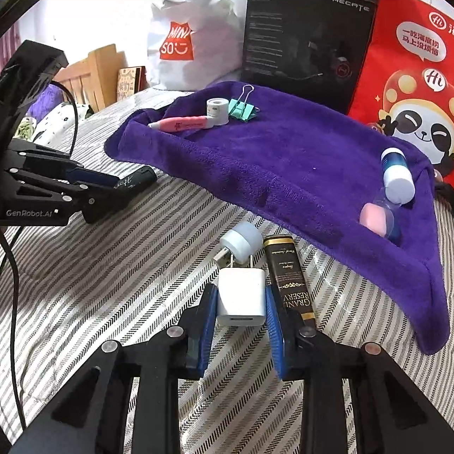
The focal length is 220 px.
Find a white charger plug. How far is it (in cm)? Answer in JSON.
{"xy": [241, 303], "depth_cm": 10.4}
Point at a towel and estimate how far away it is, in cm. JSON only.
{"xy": [300, 164], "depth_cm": 21.5}
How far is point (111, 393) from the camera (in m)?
0.043
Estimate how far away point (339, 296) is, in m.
0.137
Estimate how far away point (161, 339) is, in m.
0.070
